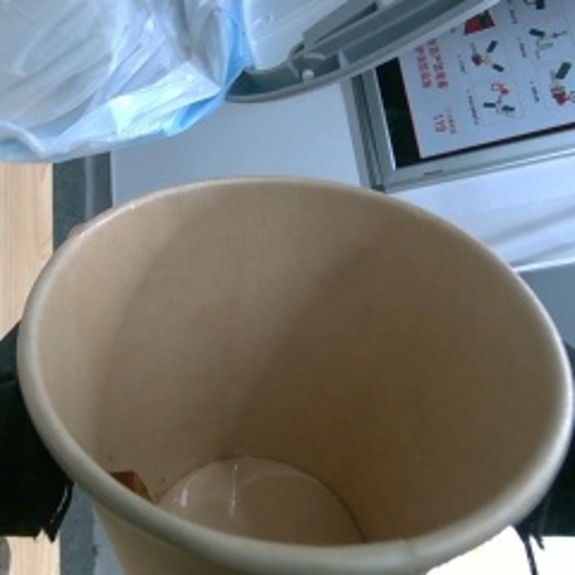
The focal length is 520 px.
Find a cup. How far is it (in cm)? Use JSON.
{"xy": [300, 370], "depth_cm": 13.6}
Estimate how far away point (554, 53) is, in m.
1.294
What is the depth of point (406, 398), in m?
0.105
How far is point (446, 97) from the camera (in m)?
1.369
